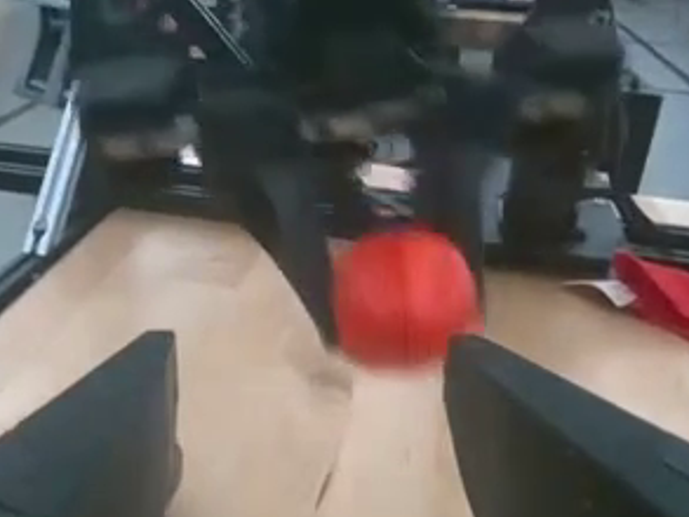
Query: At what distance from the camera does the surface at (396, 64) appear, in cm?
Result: Somewhere near 26.1 cm.
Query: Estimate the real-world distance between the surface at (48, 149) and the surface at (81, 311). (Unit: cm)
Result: They're about 26.3 cm apart.
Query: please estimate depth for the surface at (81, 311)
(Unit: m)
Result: Its depth is about 0.491 m.
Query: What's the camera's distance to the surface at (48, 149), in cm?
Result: It's roughly 68.9 cm from the lens.
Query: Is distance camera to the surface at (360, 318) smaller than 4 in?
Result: no
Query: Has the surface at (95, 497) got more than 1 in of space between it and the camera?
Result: yes
